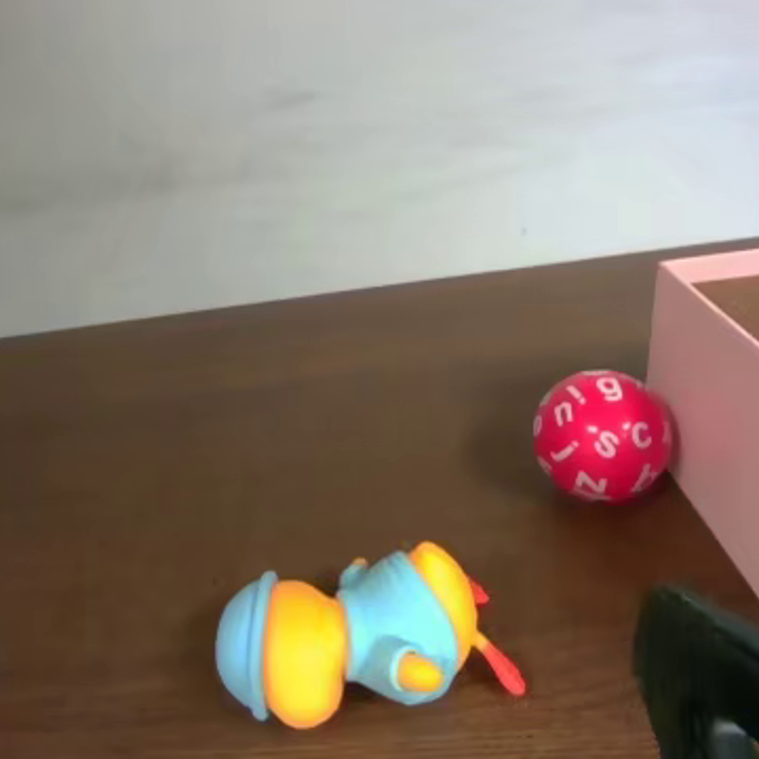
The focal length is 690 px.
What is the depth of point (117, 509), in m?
0.402
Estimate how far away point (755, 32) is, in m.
0.520
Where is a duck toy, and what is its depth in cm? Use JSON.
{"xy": [386, 635], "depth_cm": 24.9}
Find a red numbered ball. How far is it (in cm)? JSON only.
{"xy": [601, 420], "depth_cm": 31.8}
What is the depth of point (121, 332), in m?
0.635
